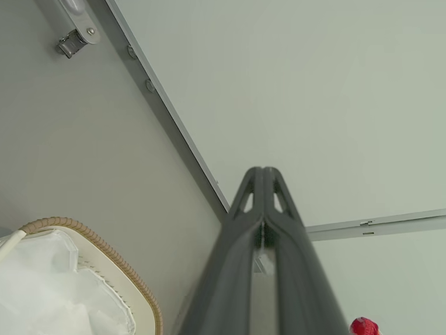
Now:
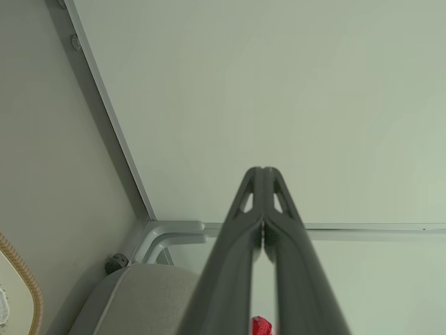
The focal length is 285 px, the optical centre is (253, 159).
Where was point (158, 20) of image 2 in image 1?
[214, 45]
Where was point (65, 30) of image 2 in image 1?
[139, 76]
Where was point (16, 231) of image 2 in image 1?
[129, 255]
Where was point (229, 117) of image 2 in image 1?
[295, 120]
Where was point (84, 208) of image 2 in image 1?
[180, 228]
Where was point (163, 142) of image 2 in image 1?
[238, 156]
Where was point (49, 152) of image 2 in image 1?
[145, 183]
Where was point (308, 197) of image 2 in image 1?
[394, 186]
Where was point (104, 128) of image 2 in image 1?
[184, 154]
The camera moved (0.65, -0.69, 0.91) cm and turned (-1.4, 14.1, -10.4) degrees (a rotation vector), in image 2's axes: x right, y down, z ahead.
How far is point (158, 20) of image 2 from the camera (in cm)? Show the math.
In image 1: (214, 45)
Lens distortion: small
Corrected for the turn = (214, 45) rotated by (1.4, -14.1, 10.4) degrees = (162, 18)
Shift in x = 162 - 158 = 4 px, too small to triangulate
Depth by eye: about 58.7 cm
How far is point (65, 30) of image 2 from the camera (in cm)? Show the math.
In image 1: (139, 76)
Lens distortion: small
Corrected for the turn = (139, 76) rotated by (1.4, -14.1, 10.4) degrees = (67, 27)
Shift in y = 27 - 30 = -3 px, too small to triangulate
Depth by eye: about 65.6 cm
